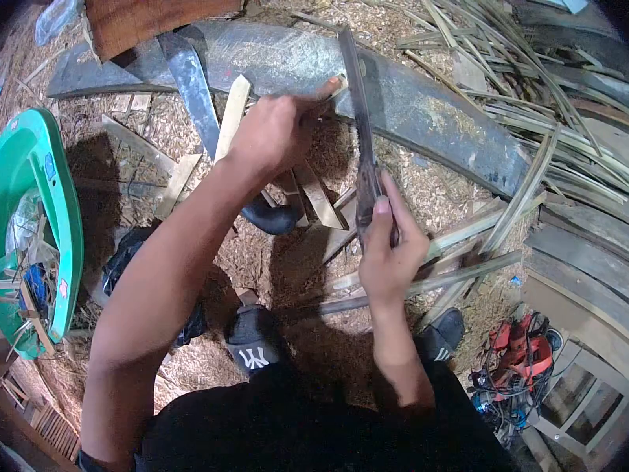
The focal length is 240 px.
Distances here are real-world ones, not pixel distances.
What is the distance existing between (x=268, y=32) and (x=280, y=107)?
0.482ft

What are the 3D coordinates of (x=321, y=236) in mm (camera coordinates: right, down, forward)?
(12, 1, 390)

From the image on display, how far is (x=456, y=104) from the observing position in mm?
288

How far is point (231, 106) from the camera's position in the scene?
0.849 ft

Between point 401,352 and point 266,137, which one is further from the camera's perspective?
point 401,352

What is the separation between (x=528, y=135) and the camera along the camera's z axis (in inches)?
13.47

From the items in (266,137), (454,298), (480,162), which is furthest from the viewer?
(454,298)

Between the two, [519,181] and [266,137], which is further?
[519,181]

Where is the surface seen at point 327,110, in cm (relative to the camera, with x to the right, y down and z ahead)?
(1.9, -18.3, 31.6)

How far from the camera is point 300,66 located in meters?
0.26

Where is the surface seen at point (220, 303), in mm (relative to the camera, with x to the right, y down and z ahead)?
(-176, 125, 417)

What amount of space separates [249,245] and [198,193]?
184 millimetres

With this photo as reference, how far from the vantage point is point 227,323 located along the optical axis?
0.43 meters

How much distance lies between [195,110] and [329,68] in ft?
0.61

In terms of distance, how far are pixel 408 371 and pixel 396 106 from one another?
0.36 meters

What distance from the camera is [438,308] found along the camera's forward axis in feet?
1.44

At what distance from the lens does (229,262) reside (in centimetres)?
39.5

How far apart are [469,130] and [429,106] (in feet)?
0.27

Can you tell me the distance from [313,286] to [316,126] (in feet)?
0.89

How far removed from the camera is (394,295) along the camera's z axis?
0.25 metres

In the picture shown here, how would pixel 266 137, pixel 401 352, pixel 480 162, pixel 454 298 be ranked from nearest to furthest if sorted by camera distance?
pixel 266 137, pixel 401 352, pixel 480 162, pixel 454 298

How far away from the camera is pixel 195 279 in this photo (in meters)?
0.20
